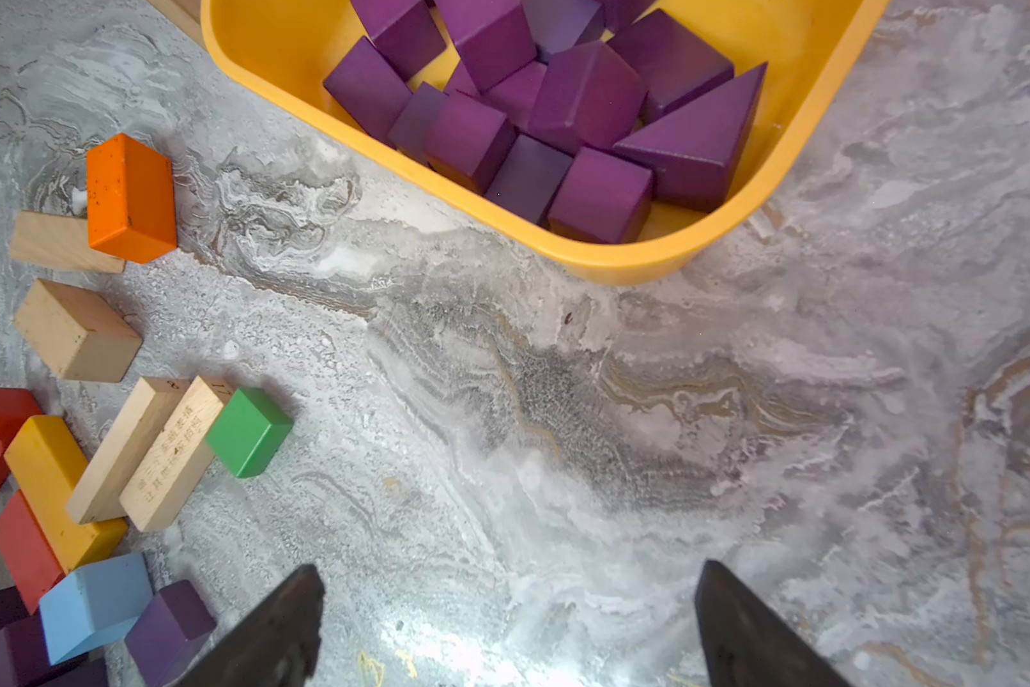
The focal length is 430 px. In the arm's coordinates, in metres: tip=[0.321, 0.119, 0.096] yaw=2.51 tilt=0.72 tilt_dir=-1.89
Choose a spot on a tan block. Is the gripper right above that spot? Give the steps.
Tan block: at (82, 338)
Spot straight below the gripper: (559, 522)
Gap right in the image ≈ -0.250 m
Gap up in the image ≈ 0.079 m
Image right, in the arm's axes = (cos(yaw), sin(yaw)) = (cos(2.51), sin(2.51)) = (-0.807, 0.590)
Image up, in the arm's axes = (-sin(yaw), cos(yaw)) = (-0.590, -0.807)
Move = gap right × image right + gap up × image up = -0.250 × (-0.807, 0.590) + 0.079 × (-0.590, -0.807) = (0.155, -0.211) m
New position = tip + move = (0.321, 0.119) + (0.155, -0.211) = (0.476, -0.092) m
Length of the move = √(0.155² + (-0.211)²) = 0.262 m
Lined up (within 0.02 m)? 0.262 ≥ 0.02, so no
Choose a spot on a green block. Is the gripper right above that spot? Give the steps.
Green block: at (252, 425)
Spot straight below the gripper: (559, 522)
Gap right in the image ≈ -0.145 m
Gap up in the image ≈ 0.035 m
Image right, in the arm's axes = (cos(yaw), sin(yaw)) = (cos(2.51), sin(2.51)) = (-0.807, 0.590)
Image up, in the arm's axes = (-sin(yaw), cos(yaw)) = (-0.590, -0.807)
Move = gap right × image right + gap up × image up = -0.145 × (-0.807, 0.590) + 0.035 × (-0.590, -0.807) = (0.096, -0.114) m
New position = tip + move = (0.321, 0.119) + (0.096, -0.114) = (0.417, 0.005) m
Length of the move = √(0.096² + (-0.114)²) = 0.149 m
Lined up (within 0.02 m)? 0.149 ≥ 0.02, so no
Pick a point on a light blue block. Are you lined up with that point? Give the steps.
Light blue block: at (94, 604)
Spot straight below the gripper: (559, 522)
Gap right in the image ≈ -0.218 m
Gap up in the image ≈ -0.041 m
Image right, in the arm's axes = (cos(yaw), sin(yaw)) = (cos(2.51), sin(2.51)) = (-0.807, 0.590)
Image up, in the arm's axes = (-sin(yaw), cos(yaw)) = (-0.590, -0.807)
Move = gap right × image right + gap up × image up = -0.218 × (-0.807, 0.590) + (-0.041) × (-0.590, -0.807) = (0.200, -0.096) m
New position = tip + move = (0.321, 0.119) + (0.200, -0.096) = (0.521, 0.023) m
Length of the move = √(0.200² + (-0.096)²) = 0.222 m
Lined up (within 0.02 m)? 0.222 ≥ 0.02, so no
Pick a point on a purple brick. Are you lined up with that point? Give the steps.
Purple brick: at (691, 146)
Spot straight below the gripper: (559, 522)
Gap right in the image ≈ 0.055 m
Gap up in the image ≈ 0.123 m
Image right, in the arm's axes = (cos(yaw), sin(yaw)) = (cos(2.51), sin(2.51)) = (-0.807, 0.590)
Image up, in the arm's axes = (-sin(yaw), cos(yaw)) = (-0.590, -0.807)
Move = gap right × image right + gap up × image up = 0.055 × (-0.807, 0.590) + 0.123 × (-0.590, -0.807) = (-0.117, -0.067) m
New position = tip + move = (0.321, 0.119) + (-0.117, -0.067) = (0.204, 0.052) m
Length of the move = √((-0.117)² + (-0.067)²) = 0.135 m
Lined up (within 0.02 m)? 0.135 ≥ 0.02, so no
